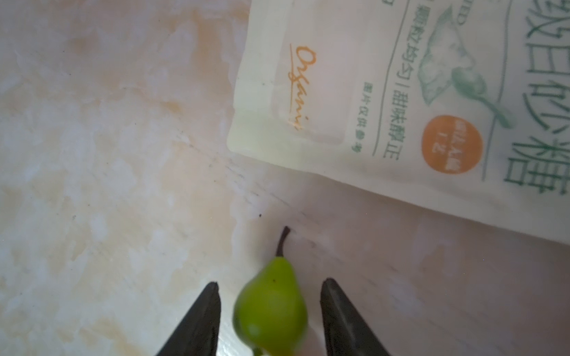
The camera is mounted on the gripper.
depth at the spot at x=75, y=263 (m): 0.143
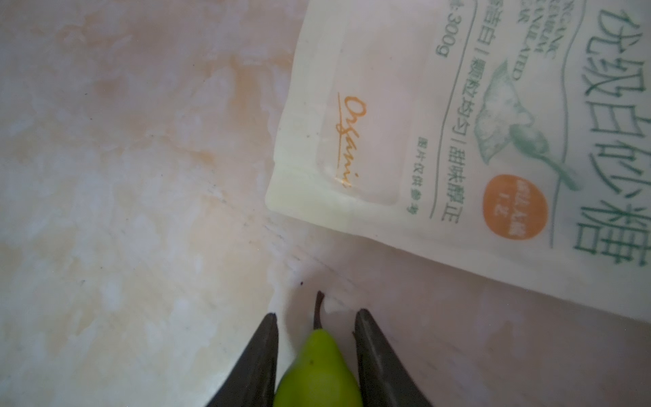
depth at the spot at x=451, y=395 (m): 0.087
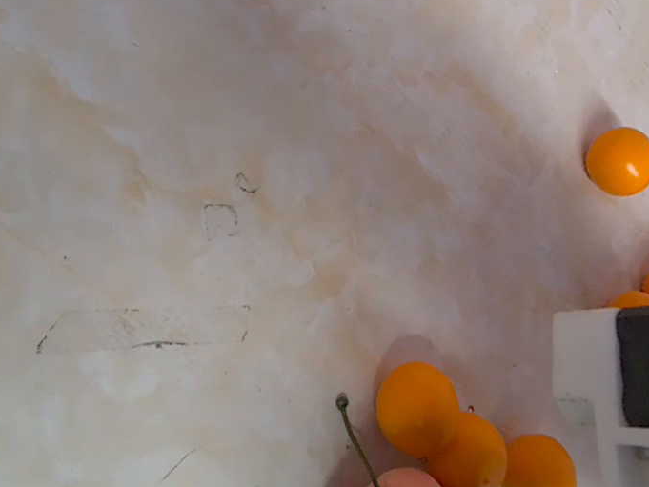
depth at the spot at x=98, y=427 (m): 0.209
